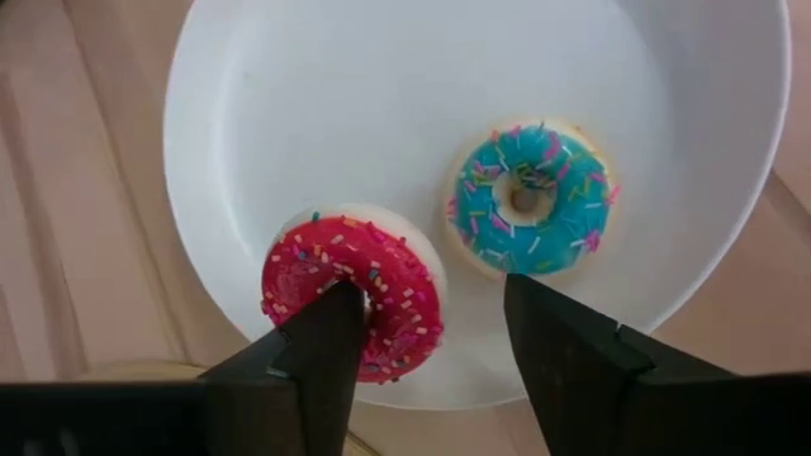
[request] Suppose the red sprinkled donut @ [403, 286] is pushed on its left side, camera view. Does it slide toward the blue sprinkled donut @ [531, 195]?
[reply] Yes.
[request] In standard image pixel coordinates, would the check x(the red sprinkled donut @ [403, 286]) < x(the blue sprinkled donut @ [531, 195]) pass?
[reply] Yes.
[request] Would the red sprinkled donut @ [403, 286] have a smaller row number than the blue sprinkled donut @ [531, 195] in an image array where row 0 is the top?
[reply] No.
